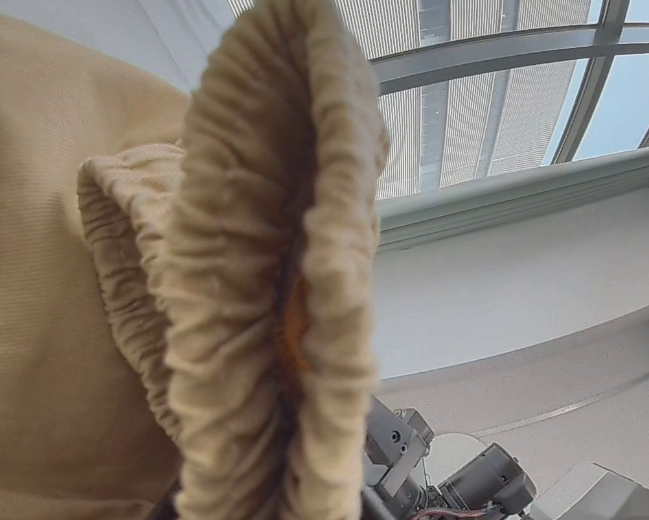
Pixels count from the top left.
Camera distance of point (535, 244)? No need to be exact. 7 ft
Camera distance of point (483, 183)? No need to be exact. 6 ft
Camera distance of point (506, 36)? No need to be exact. 4 ft
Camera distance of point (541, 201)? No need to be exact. 6 ft
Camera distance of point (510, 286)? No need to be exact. 6 ft
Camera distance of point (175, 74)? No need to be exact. 1 ft
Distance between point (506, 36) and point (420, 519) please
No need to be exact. 5 ft
